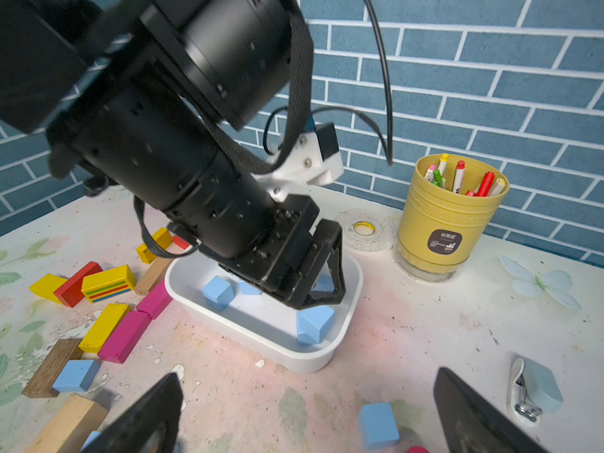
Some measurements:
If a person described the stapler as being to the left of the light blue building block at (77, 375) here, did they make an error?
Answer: yes
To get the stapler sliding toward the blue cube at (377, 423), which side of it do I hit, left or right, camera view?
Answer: right
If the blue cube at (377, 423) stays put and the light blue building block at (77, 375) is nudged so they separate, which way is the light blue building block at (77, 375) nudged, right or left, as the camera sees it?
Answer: left
